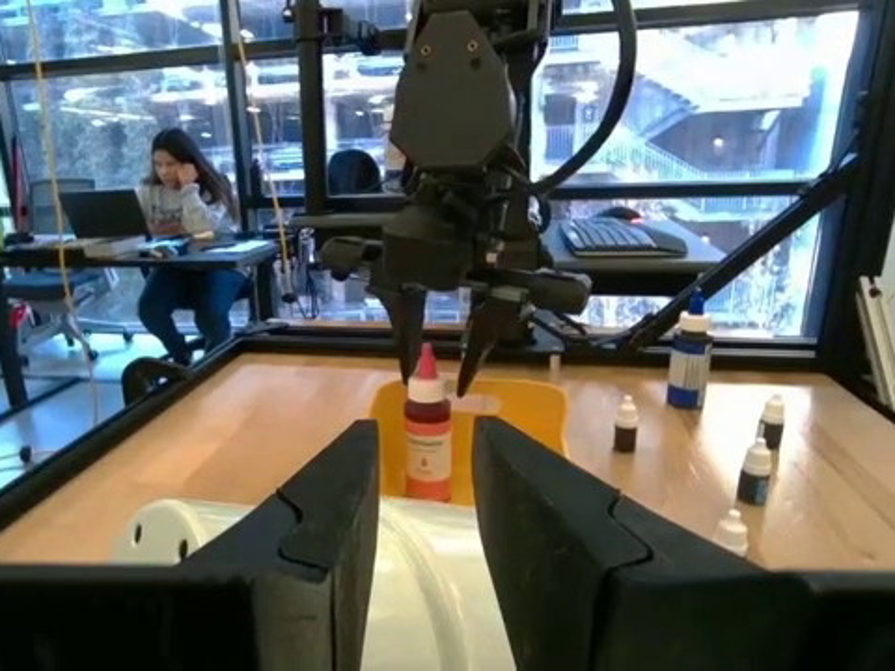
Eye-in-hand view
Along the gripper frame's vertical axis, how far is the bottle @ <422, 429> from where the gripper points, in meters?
down by 0.160 meters
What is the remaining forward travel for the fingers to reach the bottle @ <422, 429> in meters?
0.305 meters
